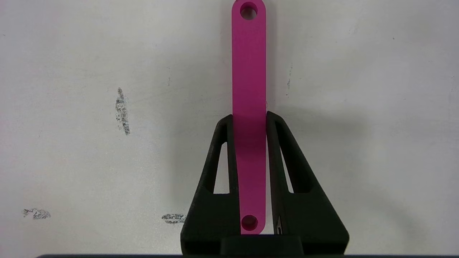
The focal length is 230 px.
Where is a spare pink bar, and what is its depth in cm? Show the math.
Location: (249, 107)
Endpoints: (232, 117), (265, 117)
Size in the image = 265 - 232 = 33 px
True size ≈ 1.7 cm
Distance = focal length · true size / size in the image = 230 · 1.7 / 33 = 11.8 cm
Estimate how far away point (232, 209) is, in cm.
8.1
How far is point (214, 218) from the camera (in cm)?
7.8
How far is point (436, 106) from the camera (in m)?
0.13
